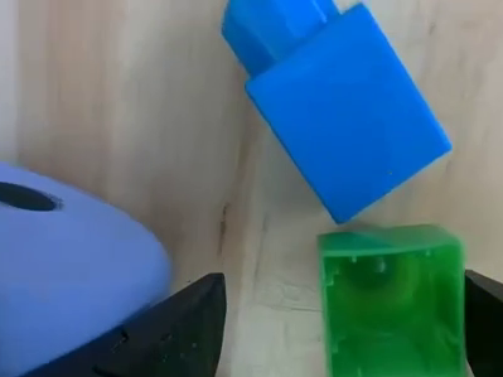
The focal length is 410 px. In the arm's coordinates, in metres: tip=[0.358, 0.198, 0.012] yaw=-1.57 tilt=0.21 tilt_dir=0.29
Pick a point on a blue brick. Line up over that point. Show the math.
Blue brick: at (337, 107)
Spot straight below the gripper: (348, 296)
Offset right in the image ~ -0.003 m
Offset up in the image ~ 0.047 m
Image right, in the arm's axes = (cos(yaw), sin(yaw)) = (cos(-1.57), sin(-1.57)) = (0.001, -1.000)
Image up, in the arm's axes = (-sin(yaw), cos(yaw)) = (1.000, 0.001)
Move = offset right * image right + offset up * image up = -0.003 * (0.001, -1.000) + 0.047 * (1.000, 0.001) = (0.047, 0.003) m
New position = tip + move = (0.358, 0.198) + (0.047, 0.003) = (0.405, 0.201) m
Length of the move = sqrt(0.047**2 + 0.003**2) = 0.047 m
Lined up to begin with (within 0.02 m)? 0.047 >= 0.02, so no
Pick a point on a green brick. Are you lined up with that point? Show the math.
Green brick: at (393, 334)
Spot straight below the gripper: (348, 296)
Offset right in the image ~ 0.011 m
Offset up in the image ~ -0.005 m
Image right, in the arm's axes = (cos(yaw), sin(yaw)) = (cos(-1.57), sin(-1.57)) = (0.001, -1.000)
Image up, in the arm's axes = (-sin(yaw), cos(yaw)) = (1.000, 0.001)
Move = offset right * image right + offset up * image up = 0.011 * (0.001, -1.000) + (-0.005) * (1.000, 0.001) = (-0.005, -0.011) m
New position = tip + move = (0.358, 0.198) + (-0.005, -0.011) = (0.353, 0.187) m
Length of the move = sqrt((-0.005)**2 + (-0.011)**2) = 0.012 m
Lined up (within 0.02 m)? 0.012 < 0.02, so yes
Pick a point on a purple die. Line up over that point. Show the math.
Purple die: at (10, 278)
Spot straight below the gripper: (348, 296)
Offset right in the image ~ -0.055 m
Offset up in the image ~ 0.017 m
Image right, in the arm's axes = (cos(yaw), sin(yaw)) = (cos(-1.57), sin(-1.57)) = (0.001, -1.000)
Image up, in the arm's axes = (-sin(yaw), cos(yaw)) = (1.000, 0.001)
Move = offset right * image right + offset up * image up = -0.055 * (0.001, -1.000) + 0.017 * (1.000, 0.001) = (0.017, 0.055) m
New position = tip + move = (0.358, 0.198) + (0.017, 0.055) = (0.375, 0.253) m
Length of the move = sqrt(0.017**2 + 0.055**2) = 0.058 m
Lined up to begin with (within 0.02 m)? 0.058 >= 0.02, so no
